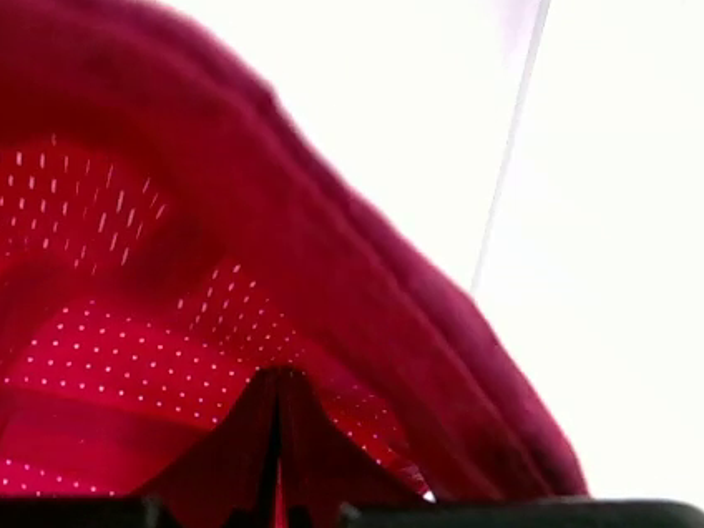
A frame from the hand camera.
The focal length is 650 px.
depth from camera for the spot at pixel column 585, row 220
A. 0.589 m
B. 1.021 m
A

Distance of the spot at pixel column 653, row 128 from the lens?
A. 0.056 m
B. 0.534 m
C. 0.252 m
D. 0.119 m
B

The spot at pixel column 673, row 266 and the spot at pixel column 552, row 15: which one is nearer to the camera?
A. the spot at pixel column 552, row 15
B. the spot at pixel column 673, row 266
B

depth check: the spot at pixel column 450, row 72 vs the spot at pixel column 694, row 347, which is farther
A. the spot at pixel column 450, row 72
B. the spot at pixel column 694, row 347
A

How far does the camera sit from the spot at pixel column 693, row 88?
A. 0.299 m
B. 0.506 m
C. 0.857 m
B

